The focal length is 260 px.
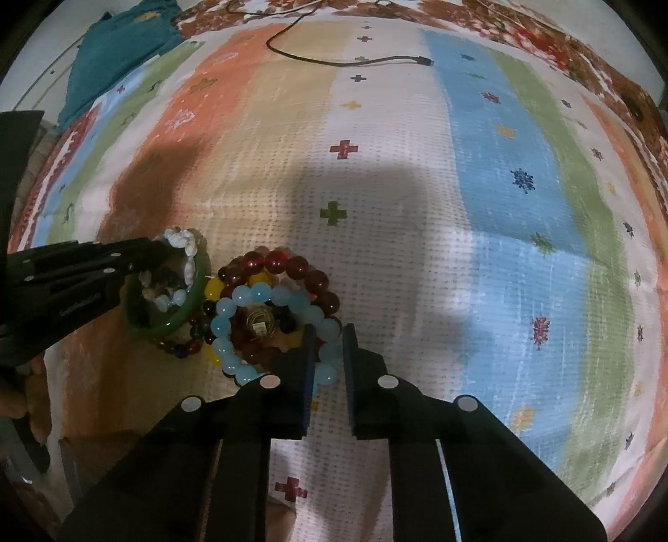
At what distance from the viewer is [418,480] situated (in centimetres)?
4.0

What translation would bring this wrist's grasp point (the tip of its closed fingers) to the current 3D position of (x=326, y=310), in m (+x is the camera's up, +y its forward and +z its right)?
(0.017, 0.005, -0.005)

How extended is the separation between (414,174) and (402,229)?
0.149 ft

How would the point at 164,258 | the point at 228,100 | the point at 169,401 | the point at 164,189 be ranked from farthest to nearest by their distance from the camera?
the point at 228,100 > the point at 164,189 > the point at 164,258 > the point at 169,401

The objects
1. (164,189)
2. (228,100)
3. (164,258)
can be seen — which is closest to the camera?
(164,258)

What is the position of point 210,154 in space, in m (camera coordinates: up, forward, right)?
(0.102, 0.185, -0.105)

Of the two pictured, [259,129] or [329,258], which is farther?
[259,129]

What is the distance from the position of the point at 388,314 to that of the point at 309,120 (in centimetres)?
16.4

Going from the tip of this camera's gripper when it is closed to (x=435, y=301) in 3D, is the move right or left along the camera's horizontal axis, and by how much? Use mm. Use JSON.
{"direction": "right", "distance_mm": 55}

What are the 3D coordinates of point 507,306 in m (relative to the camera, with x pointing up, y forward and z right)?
(-0.020, 0.128, 0.104)

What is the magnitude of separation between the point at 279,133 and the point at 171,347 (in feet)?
0.590

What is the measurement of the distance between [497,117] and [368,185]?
16.8cm

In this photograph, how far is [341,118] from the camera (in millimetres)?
183

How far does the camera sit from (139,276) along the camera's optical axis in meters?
0.142

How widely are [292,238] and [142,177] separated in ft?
0.579

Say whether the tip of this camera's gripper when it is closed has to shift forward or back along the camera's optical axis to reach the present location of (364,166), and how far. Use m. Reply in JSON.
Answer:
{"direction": "forward", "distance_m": 0.035}

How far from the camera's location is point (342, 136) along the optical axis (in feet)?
0.578

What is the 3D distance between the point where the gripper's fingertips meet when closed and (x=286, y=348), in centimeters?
2.8

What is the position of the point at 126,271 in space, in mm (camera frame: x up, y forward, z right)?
(1, 116, -123)

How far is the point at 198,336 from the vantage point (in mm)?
141

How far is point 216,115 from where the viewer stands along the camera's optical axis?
0.202 meters

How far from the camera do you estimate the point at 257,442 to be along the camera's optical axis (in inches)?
2.08

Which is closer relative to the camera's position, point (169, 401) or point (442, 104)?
point (169, 401)

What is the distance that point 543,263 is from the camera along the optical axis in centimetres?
13.2

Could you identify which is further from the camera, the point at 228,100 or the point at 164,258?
the point at 228,100

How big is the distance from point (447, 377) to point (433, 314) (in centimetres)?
3.6

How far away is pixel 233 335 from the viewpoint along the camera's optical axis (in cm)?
13.4
